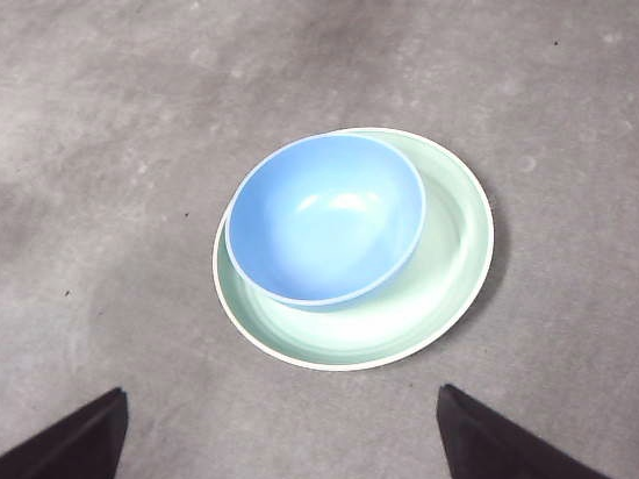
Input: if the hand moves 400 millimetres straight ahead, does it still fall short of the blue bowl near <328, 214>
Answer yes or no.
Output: No
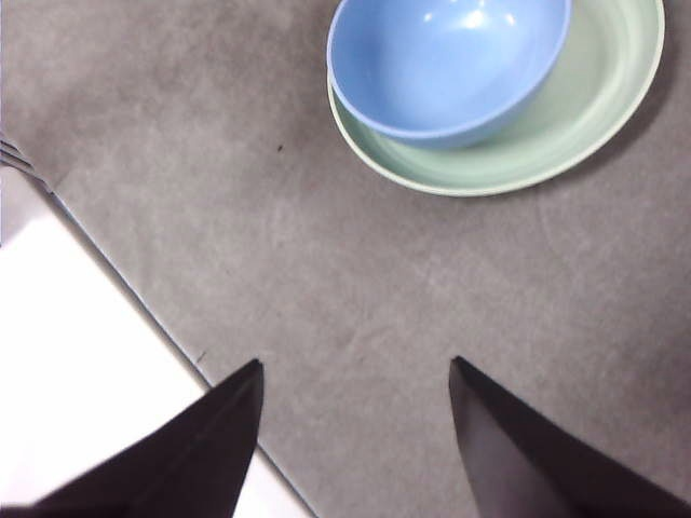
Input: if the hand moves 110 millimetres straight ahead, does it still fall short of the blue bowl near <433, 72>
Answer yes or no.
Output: Yes
